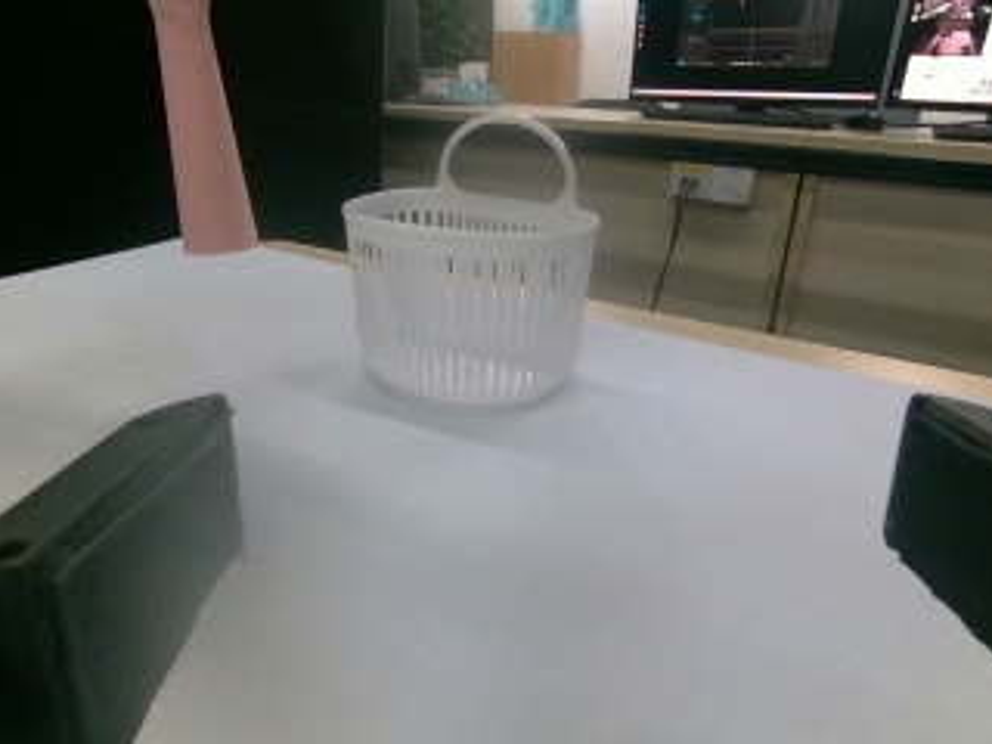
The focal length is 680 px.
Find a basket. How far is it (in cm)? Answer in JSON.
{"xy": [469, 311], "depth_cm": 32.6}
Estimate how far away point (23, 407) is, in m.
0.344
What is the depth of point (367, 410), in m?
0.348
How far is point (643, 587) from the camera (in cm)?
23.4
